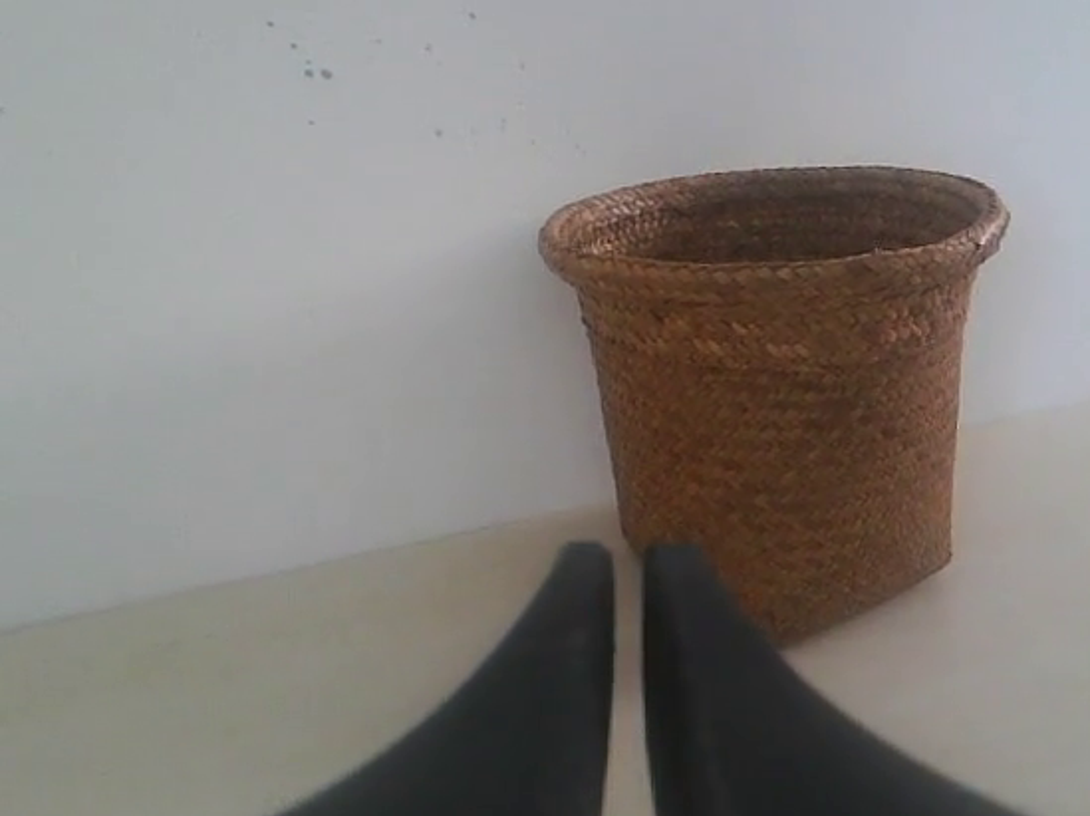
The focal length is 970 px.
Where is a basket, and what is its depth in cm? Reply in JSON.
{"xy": [775, 314], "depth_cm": 43.6}
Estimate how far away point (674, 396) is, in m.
0.484
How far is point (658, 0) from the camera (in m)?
0.568
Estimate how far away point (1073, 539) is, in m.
0.617
